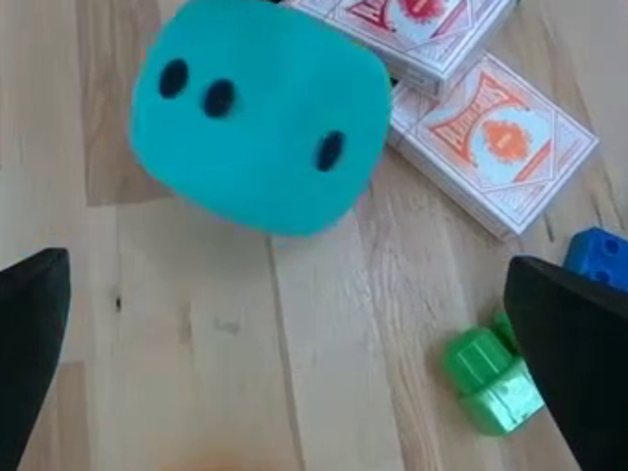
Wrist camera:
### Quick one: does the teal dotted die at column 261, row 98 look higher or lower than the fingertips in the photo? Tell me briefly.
In the photo, the teal dotted die at column 261, row 98 appears higher than the fingertips.

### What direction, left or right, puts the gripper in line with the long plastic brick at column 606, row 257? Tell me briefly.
Right, I think.

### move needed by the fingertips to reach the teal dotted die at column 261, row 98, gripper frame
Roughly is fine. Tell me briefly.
Should be 0 centimetres left, 0 centimetres up and 12 centimetres forward.

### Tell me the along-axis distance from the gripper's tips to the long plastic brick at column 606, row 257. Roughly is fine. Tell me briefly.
About 15 centimetres, forward only.

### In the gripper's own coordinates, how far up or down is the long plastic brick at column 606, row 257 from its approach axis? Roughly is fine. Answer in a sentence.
The TCP, moving up or down in gripper coordinates to center on the long plastic brick at column 606, row 257, needs to go 8 centimetres down.

